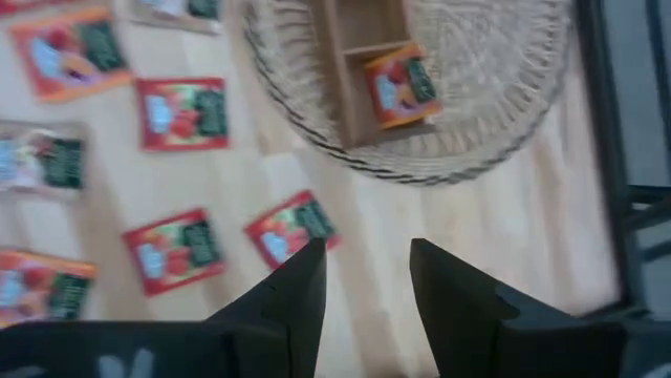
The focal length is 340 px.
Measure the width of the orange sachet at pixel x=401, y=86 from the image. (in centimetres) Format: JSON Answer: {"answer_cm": 5}
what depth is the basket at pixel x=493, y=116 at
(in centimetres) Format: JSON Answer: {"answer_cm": 38}
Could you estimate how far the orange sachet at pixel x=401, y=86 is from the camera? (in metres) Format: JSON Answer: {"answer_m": 0.30}
